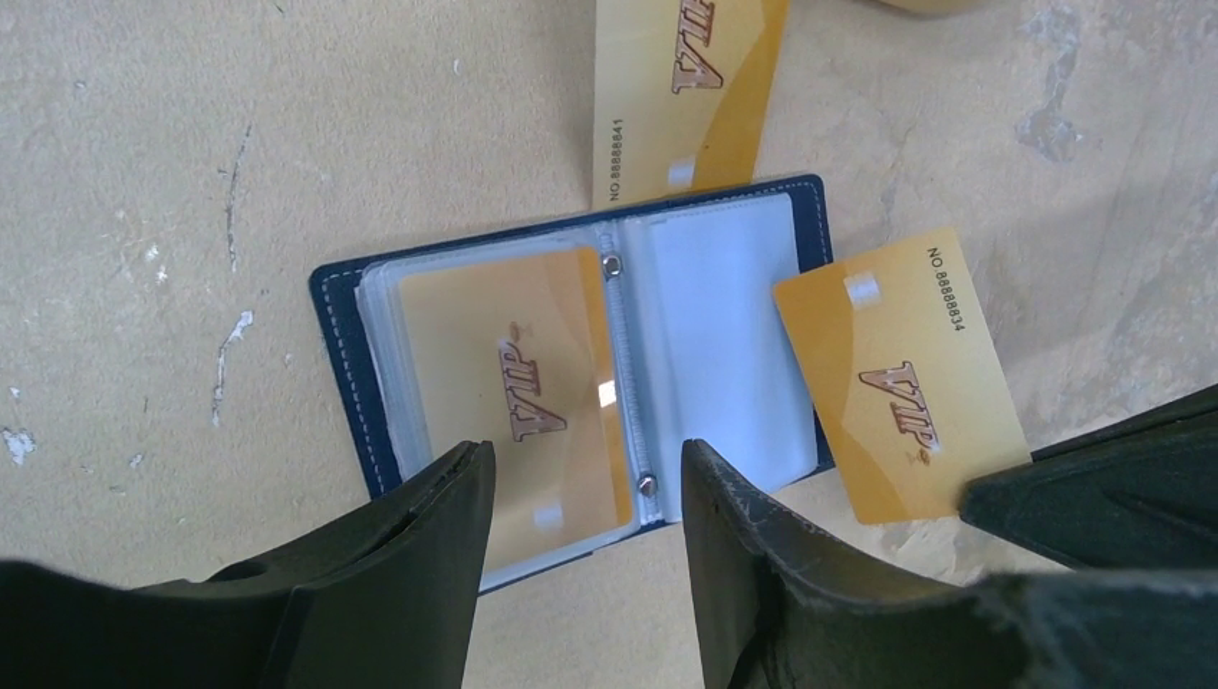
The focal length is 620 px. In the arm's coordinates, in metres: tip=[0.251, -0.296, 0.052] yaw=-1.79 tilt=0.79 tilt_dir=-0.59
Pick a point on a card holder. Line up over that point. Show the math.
Card holder: at (572, 340)
Going straight down, the gripper lands at: (555, 427)
Offset right in the image ≈ 0.005 m
Offset up in the image ≈ 0.025 m
Image right, in the arm's axes = (cos(yaw), sin(yaw)) = (cos(-1.79), sin(-1.79)) = (-0.217, -0.976)
Image up, in the arm's axes = (-sin(yaw), cos(yaw)) = (0.976, -0.217)
Move = offset right × image right + offset up × image up = 0.005 × (-0.217, -0.976) + 0.025 × (0.976, -0.217) = (0.023, -0.010) m
Goal = tip + move = (0.251, -0.296) + (0.023, -0.010) = (0.274, -0.306) m
Distance to move = √(0.023² + (-0.010)²) = 0.025 m
Lined up before moving (within 0.02 m)? 0.025 ≥ 0.02, so no
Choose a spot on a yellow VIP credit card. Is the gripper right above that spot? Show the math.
Yellow VIP credit card: at (881, 312)
Going straight down, the gripper lands at: (555, 427)
Offset right in the image ≈ 0.091 m
Offset up in the image ≈ 0.033 m
Image right, in the arm's axes = (cos(yaw), sin(yaw)) = (cos(-1.79), sin(-1.79)) = (-0.217, -0.976)
Image up, in the arm's axes = (-sin(yaw), cos(yaw)) = (0.976, -0.217)
Move = offset right × image right + offset up × image up = 0.091 × (-0.217, -0.976) + 0.033 × (0.976, -0.217) = (0.012, -0.096) m
Goal = tip + move = (0.251, -0.296) + (0.012, -0.096) = (0.263, -0.392) m
Distance to move = √(0.012² + (-0.096)²) = 0.097 m
Lined up (within 0.02 m)? 0.097 ≥ 0.02, so no
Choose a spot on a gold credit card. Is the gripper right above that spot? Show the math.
Gold credit card: at (687, 50)
Going straight down, the gripper lands at: (555, 427)
Offset right in the image ≈ 0.032 m
Offset up in the image ≈ 0.101 m
Image right, in the arm's axes = (cos(yaw), sin(yaw)) = (cos(-1.79), sin(-1.79)) = (-0.217, -0.976)
Image up, in the arm's axes = (-sin(yaw), cos(yaw)) = (0.976, -0.217)
Move = offset right × image right + offset up × image up = 0.032 × (-0.217, -0.976) + 0.101 × (0.976, -0.217) = (0.092, -0.053) m
Goal = tip + move = (0.251, -0.296) + (0.092, -0.053) = (0.343, -0.349) m
Distance to move = √(0.092² + (-0.053)²) = 0.106 m
Lined up (within 0.02 m)? 0.106 ≥ 0.02, so no
